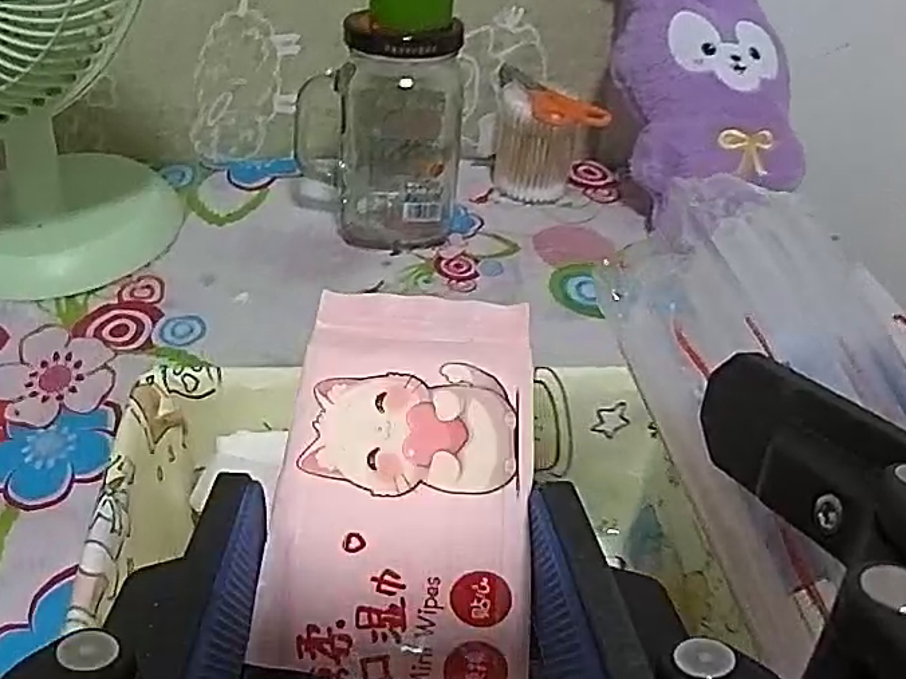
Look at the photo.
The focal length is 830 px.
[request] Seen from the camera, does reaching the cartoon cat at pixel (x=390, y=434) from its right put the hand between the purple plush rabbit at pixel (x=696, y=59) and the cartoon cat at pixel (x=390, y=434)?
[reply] yes
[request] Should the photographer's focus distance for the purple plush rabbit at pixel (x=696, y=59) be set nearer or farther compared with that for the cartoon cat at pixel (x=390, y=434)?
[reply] farther
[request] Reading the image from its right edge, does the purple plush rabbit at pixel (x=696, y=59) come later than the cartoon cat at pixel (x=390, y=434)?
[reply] no
